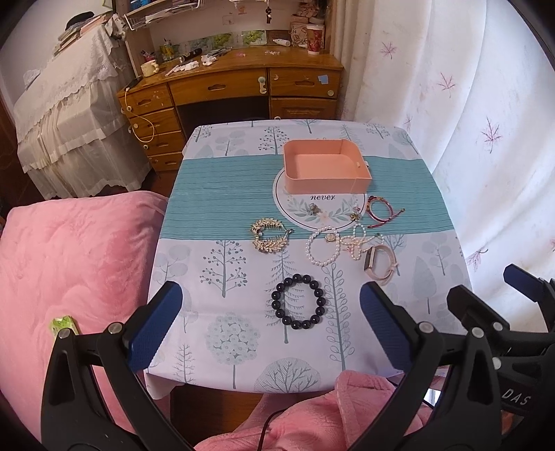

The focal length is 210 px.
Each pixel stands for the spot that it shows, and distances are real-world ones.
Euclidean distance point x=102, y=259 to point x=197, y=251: 16.4 inches.
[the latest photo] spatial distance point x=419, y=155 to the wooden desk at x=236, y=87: 32.9 inches.
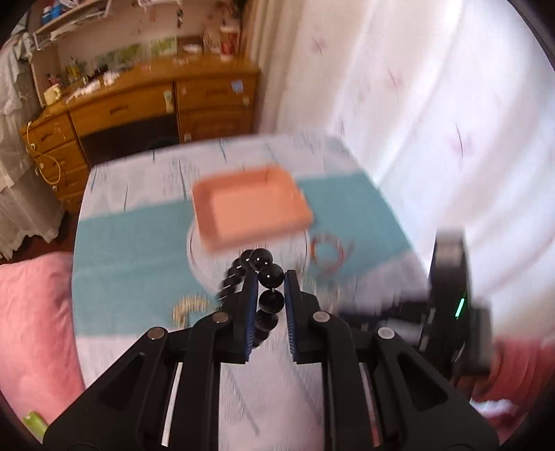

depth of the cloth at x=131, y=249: 12.1 inches.
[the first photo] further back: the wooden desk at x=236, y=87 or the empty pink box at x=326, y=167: The wooden desk.
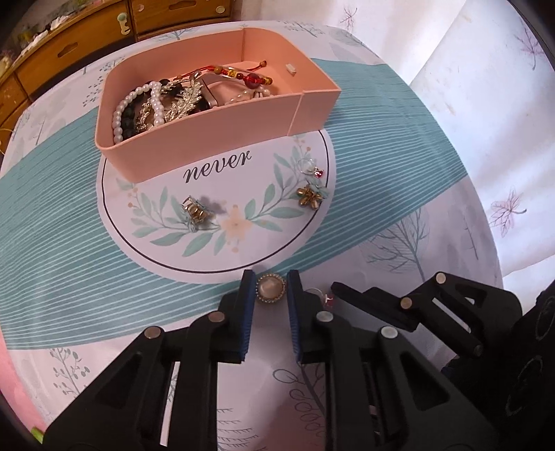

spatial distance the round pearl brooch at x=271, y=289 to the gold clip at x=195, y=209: 2.7 inches.
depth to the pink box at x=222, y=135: 5.5 inches.
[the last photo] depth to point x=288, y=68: 6.8 inches.
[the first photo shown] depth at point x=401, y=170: 18.9 inches.
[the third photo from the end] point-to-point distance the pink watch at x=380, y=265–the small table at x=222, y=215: 12.7 inches.
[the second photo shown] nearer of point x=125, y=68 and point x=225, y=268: Point x=225, y=268.
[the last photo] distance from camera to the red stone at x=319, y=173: 6.4 inches.
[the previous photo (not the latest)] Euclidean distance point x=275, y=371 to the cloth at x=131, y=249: 11.8 inches.
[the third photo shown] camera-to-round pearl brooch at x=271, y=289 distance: 5.1 inches.
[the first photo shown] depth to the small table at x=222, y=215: 16.7 inches.
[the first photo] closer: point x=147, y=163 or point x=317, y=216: Point x=317, y=216.
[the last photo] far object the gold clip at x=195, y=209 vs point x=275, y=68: Point x=275, y=68.
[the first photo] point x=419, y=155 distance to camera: 20.1 inches.
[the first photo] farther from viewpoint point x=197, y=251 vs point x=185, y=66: Point x=185, y=66.
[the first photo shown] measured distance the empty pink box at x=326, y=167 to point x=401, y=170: 8.4 inches.
